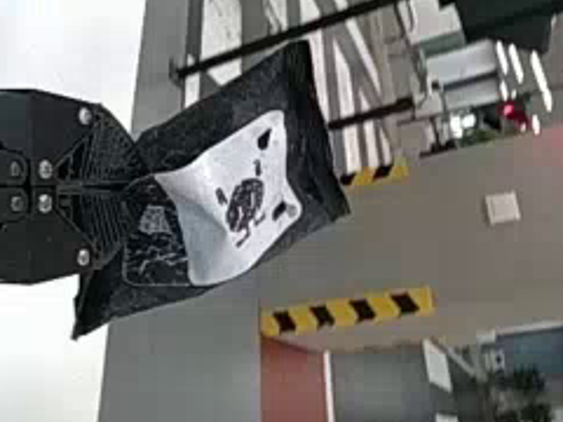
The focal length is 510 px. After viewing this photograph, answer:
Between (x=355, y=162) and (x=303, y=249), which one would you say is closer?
(x=303, y=249)

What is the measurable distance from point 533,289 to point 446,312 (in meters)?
0.395

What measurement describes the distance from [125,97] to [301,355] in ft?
8.514

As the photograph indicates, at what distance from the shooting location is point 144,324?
1.699 metres

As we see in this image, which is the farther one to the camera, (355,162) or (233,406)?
(355,162)

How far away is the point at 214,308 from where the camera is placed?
210.0 cm

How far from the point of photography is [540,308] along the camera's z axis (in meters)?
2.244

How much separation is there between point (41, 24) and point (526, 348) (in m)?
13.083

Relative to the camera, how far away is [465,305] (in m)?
2.132

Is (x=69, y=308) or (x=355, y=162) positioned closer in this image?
(x=69, y=308)

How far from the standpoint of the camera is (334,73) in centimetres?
496.9

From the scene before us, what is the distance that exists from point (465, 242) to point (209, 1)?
5.922 ft

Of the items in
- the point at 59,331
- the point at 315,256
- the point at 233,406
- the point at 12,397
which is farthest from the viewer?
the point at 315,256

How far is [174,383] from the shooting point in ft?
5.828

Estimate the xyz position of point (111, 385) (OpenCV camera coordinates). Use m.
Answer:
(-0.488, 0.502, 1.515)

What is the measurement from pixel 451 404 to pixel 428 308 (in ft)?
19.630

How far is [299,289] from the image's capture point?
7.846ft

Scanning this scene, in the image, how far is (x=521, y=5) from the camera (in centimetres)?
172.8

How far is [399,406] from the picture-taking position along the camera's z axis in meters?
4.685

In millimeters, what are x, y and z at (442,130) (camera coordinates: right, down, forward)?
(3259, -1645, 10112)

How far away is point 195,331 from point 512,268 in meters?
1.268

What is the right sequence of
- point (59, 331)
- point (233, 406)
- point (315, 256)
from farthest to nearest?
1. point (315, 256)
2. point (233, 406)
3. point (59, 331)

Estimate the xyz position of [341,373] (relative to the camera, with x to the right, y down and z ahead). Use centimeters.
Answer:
(40.3, 108.9, 345.4)
